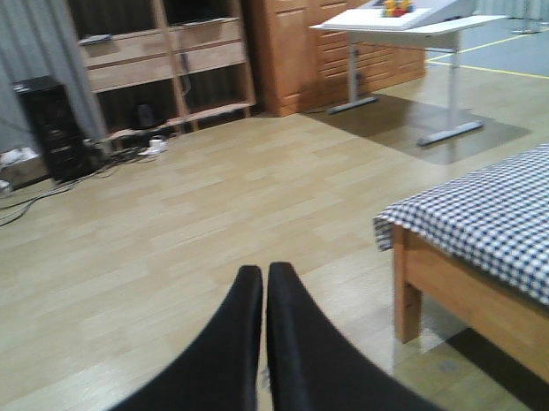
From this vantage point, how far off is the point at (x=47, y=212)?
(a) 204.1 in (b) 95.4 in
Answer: (b)
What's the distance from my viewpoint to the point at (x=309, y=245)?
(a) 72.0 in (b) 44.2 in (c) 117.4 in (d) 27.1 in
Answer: (a)
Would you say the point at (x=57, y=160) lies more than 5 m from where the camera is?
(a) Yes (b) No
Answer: (b)
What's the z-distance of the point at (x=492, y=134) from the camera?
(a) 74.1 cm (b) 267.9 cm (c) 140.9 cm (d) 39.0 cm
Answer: (b)
